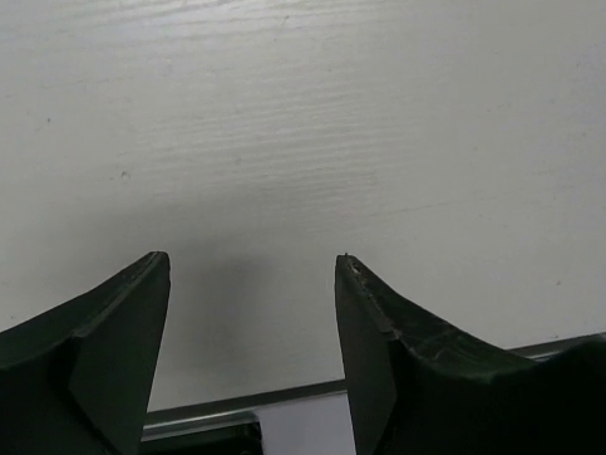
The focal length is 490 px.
| front-most of the spot at x=328, y=392, the spot at x=147, y=213 | spot at x=147, y=213 |
| the spot at x=68, y=361 z distance from camera (centimeters) | 7.5 |
| the spot at x=558, y=239 vs the spot at x=525, y=9 nearer | spot at x=525, y=9 |
